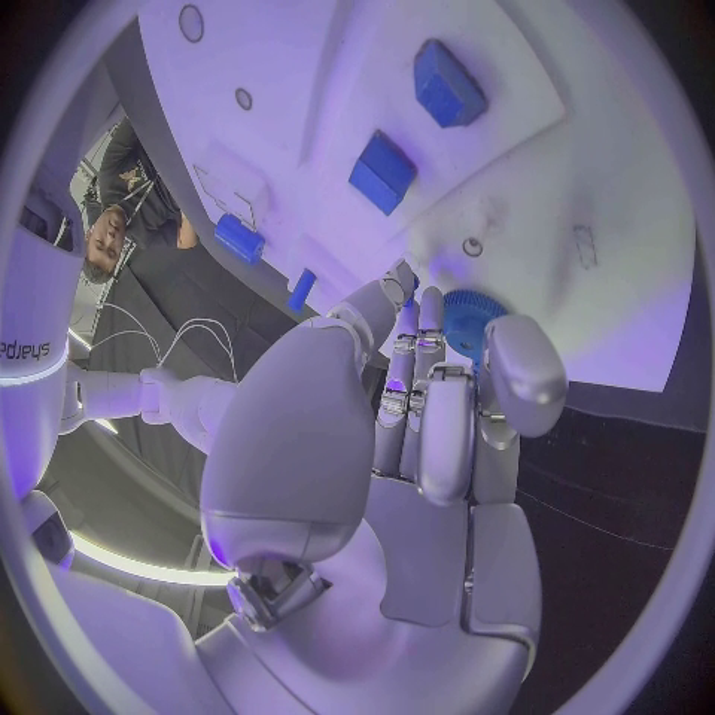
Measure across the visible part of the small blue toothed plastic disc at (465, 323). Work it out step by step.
Actual size ≈ 3.7 cm
Edge pixels: (453, 349), (480, 294)
Size in the image = sqrt((480 - 453)^2 + (349 - 294)^2) = 61 px
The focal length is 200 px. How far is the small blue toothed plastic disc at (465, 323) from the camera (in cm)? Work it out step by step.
Distance = focal length * actual size / size in the image = 200 * 3.7 / 61 = 12.1 cm
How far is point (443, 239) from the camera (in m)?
0.096
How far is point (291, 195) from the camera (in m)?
0.132
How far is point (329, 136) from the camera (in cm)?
7.6
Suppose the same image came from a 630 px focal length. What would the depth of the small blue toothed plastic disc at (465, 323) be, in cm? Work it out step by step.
Distance = focal length * actual size / size in the image = 630 * 3.7 / 61 = 38.2 cm
